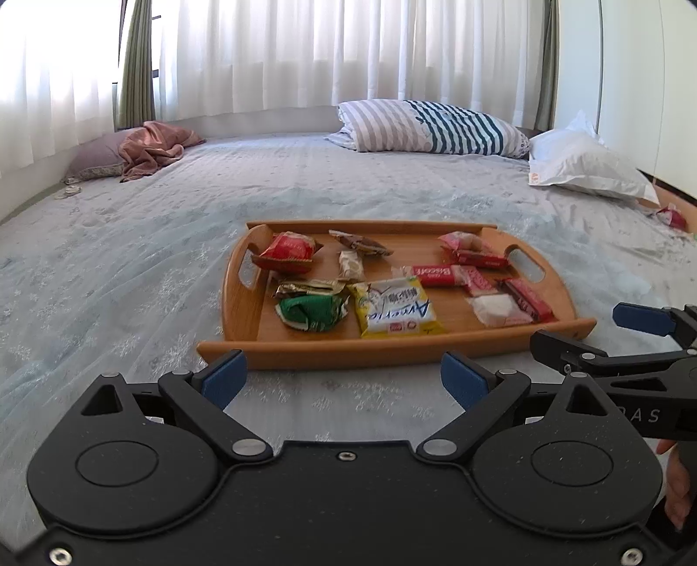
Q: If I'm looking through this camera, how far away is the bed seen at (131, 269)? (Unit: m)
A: 0.341m
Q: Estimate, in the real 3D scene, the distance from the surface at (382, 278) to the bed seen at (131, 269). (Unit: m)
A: 0.309m
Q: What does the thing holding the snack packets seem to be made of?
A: It seems to be made of wood.
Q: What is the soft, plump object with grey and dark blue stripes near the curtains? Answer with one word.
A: Pillow
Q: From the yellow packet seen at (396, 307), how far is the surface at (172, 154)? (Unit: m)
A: 1.118m
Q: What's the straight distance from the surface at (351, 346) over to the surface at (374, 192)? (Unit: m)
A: 0.462m
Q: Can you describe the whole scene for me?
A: A brown tray of wrapped snacks sits on a wide surface covered with pale, patterned fabric, with black gripper parts in the foreground. Behind it are a striped pillow, a white plastic bag and some pinkish cloth. White curtains hang along the back of the room and let in daylight.
